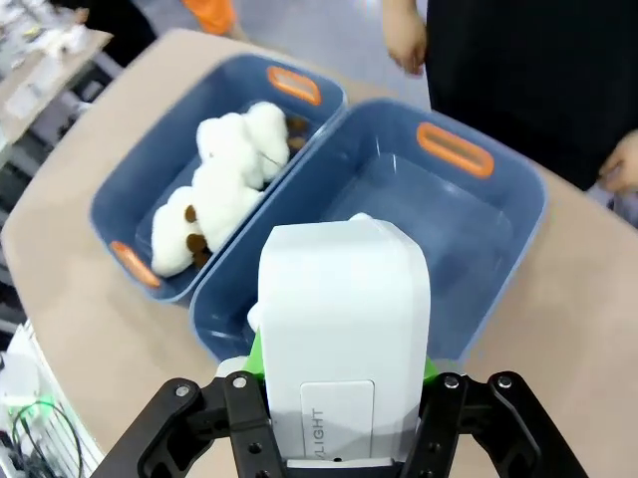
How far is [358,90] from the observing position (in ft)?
1.55

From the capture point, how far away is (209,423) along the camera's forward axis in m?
0.10

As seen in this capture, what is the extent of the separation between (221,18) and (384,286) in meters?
1.76

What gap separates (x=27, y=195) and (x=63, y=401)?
1.436ft

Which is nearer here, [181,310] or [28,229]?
[181,310]

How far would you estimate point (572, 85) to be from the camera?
0.31m

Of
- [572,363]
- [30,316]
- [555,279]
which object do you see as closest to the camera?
[572,363]

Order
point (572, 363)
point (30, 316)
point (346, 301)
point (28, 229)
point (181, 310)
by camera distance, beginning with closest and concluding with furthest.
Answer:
point (346, 301) < point (572, 363) < point (181, 310) < point (30, 316) < point (28, 229)

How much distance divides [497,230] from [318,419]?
1.005 ft

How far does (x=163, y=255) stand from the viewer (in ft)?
1.20

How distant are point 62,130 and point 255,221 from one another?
100.71 inches

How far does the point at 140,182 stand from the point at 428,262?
0.35 metres

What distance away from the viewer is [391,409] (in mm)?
97

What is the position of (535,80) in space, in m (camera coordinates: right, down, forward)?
(0.255, -0.196, 0.341)

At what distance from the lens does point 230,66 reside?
41.5 centimetres

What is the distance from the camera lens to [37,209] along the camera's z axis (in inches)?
21.65

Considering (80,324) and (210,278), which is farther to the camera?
(80,324)

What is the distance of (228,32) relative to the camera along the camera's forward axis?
1.50m

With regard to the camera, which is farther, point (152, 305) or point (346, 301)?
point (152, 305)

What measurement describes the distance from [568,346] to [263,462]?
33.3 centimetres

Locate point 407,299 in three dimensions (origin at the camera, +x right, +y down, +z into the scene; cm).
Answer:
(2.3, 1.4, 9.2)

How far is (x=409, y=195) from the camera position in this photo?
1.225ft

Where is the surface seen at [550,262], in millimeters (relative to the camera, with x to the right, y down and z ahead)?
(237, 17, 318)
